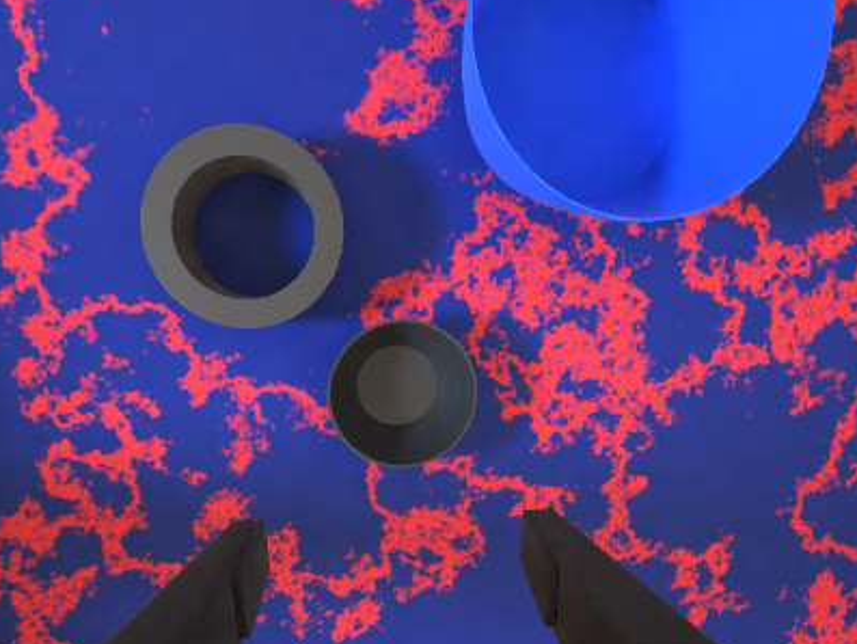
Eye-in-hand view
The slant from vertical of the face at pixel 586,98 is 90°.
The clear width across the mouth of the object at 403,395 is 3.4in.
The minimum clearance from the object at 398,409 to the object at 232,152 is 1.2in.
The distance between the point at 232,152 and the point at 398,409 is 7.2in.
